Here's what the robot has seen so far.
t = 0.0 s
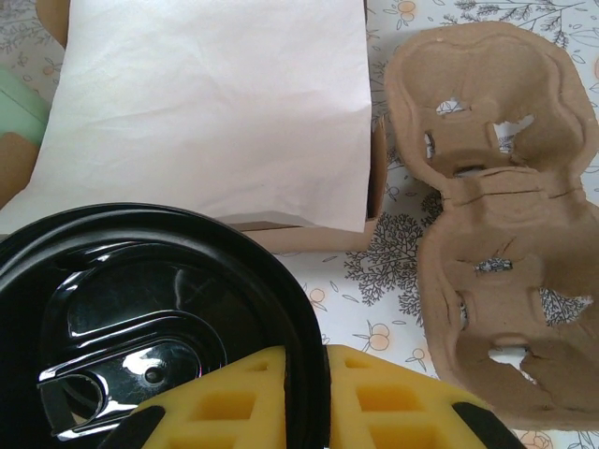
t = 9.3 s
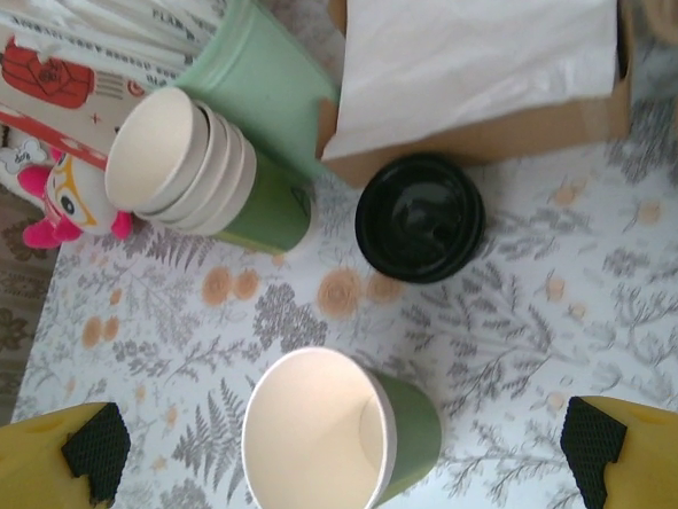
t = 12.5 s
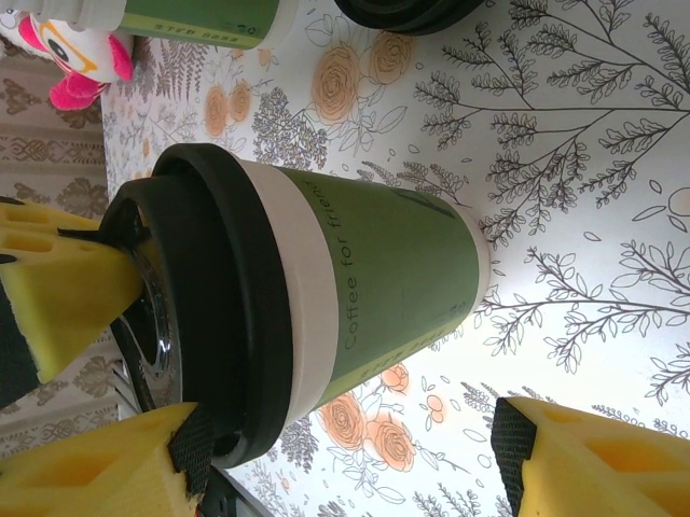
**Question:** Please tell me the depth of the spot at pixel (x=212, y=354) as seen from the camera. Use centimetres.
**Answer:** 9.2

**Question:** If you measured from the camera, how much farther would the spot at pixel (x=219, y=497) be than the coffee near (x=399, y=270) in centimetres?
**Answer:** 25.9

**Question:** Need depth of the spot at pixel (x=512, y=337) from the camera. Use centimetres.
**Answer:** 17.0

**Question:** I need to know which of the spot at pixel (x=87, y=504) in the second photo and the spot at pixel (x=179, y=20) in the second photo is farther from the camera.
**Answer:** spot at pixel (x=179, y=20) in the second photo

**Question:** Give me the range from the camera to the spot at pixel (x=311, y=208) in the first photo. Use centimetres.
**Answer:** 16.8

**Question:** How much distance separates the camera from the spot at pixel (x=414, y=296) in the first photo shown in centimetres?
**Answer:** 21.4

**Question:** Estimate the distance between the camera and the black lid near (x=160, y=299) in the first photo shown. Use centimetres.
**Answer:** 9.7

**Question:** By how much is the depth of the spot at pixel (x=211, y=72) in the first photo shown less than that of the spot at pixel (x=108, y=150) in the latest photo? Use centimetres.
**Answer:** 36.1

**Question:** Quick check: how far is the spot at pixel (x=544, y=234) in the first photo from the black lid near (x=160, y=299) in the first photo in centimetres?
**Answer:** 19.0

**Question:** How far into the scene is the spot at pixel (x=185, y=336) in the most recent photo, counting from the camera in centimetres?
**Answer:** 8.9

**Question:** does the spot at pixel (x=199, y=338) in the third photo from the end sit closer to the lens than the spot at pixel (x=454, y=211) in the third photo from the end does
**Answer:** yes

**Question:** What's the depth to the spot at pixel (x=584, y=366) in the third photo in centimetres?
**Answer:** 15.0

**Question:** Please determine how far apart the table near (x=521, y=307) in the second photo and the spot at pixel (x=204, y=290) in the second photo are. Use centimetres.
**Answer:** 30.6

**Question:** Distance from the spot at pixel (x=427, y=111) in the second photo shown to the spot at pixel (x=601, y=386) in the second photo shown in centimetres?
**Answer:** 20.1

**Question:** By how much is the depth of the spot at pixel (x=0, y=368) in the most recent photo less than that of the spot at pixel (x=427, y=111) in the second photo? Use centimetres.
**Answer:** 20.3

